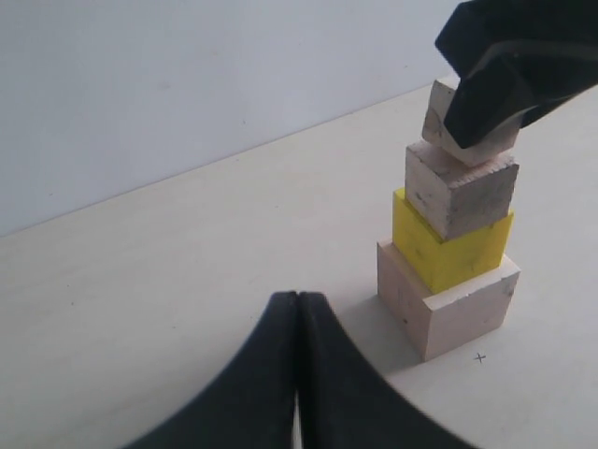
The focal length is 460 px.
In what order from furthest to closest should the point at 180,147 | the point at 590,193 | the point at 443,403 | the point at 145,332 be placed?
the point at 180,147
the point at 590,193
the point at 145,332
the point at 443,403

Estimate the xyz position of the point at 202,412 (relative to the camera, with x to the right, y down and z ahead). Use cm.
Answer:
(-1.4, 3.0, 6.6)

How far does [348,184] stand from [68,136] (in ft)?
1.08

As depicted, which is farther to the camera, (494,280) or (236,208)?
(236,208)

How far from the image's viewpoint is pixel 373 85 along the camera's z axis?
0.66 metres

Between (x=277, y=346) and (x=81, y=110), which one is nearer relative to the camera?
(x=277, y=346)

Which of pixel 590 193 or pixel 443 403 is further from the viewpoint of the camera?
pixel 590 193

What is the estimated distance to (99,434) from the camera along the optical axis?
0.38 meters

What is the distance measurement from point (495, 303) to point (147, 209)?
41.0 cm

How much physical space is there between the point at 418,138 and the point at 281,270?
0.27m

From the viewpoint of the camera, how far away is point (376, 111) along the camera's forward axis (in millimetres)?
670

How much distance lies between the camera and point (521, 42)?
19.3cm

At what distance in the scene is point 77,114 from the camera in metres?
0.52

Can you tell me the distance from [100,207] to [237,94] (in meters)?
0.23

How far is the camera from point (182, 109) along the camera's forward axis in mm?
566

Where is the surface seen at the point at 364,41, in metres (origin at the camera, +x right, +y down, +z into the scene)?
(0.089, -0.214, 0.609)

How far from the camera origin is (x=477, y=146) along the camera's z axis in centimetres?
26.4

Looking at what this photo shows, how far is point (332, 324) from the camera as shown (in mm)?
97

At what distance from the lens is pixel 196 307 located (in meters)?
0.46

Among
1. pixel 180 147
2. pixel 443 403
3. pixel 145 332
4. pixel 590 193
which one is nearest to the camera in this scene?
pixel 443 403

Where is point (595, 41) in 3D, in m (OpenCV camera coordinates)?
(0.117, -0.063, 0.182)

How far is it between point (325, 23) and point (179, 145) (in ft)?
0.78

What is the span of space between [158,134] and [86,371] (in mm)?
282
